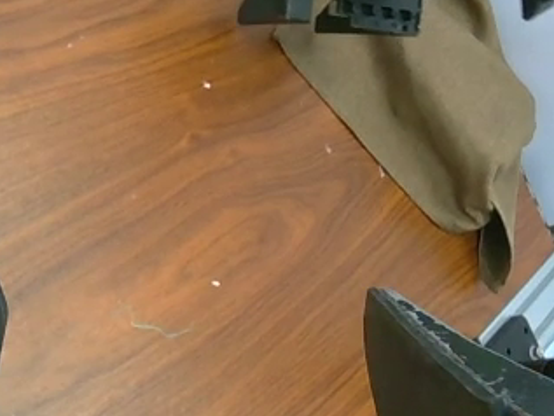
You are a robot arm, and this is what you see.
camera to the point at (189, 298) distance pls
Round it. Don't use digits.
Forty-two centimetres.
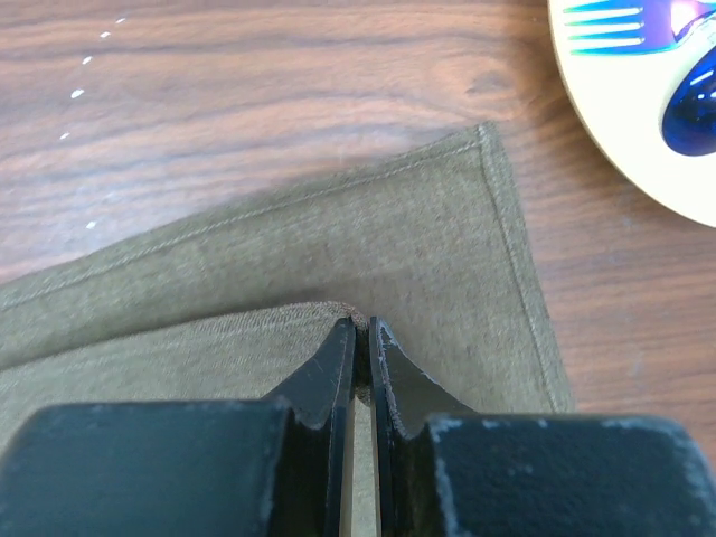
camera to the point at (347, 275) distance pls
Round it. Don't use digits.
Twenty centimetres.
